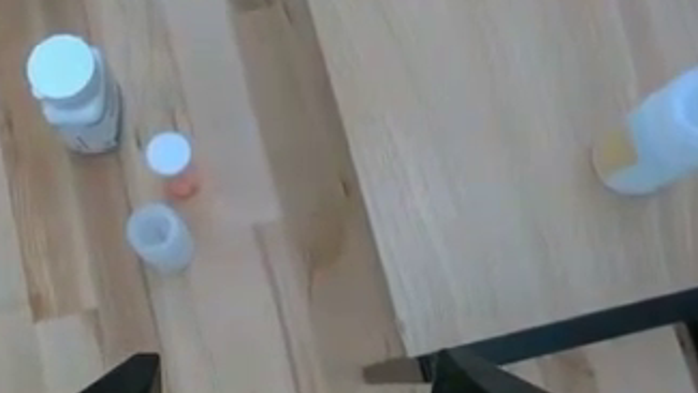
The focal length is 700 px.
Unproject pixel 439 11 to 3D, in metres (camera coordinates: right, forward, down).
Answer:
(0.040, 0.345, -0.085)

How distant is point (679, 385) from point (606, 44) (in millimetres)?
237

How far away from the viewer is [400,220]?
316 millimetres

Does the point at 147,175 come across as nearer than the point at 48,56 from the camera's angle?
No

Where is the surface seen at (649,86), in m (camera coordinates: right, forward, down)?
(0.132, 0.345, -0.048)

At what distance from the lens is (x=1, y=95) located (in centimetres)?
46.4

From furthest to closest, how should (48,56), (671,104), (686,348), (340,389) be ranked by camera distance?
(686,348) > (340,389) > (48,56) > (671,104)

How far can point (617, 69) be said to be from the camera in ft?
1.13

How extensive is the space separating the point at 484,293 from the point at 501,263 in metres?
0.01

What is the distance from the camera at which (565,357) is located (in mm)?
460

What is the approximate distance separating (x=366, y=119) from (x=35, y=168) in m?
0.25

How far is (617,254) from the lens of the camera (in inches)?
12.68

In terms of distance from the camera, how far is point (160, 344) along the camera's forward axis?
1.416 ft

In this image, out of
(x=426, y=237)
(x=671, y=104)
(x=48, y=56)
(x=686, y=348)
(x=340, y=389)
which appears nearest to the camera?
(x=671, y=104)

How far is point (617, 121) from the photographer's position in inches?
13.33

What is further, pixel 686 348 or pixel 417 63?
pixel 686 348

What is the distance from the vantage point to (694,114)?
10.87 inches

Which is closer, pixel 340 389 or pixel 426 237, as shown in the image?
pixel 426 237

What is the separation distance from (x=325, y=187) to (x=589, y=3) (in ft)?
0.63

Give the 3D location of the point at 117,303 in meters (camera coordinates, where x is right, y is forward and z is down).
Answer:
(-0.151, 0.435, 0.069)

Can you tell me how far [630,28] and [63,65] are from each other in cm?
29.0

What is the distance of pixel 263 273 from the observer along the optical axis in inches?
17.76

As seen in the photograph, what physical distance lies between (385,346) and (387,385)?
0.02 meters
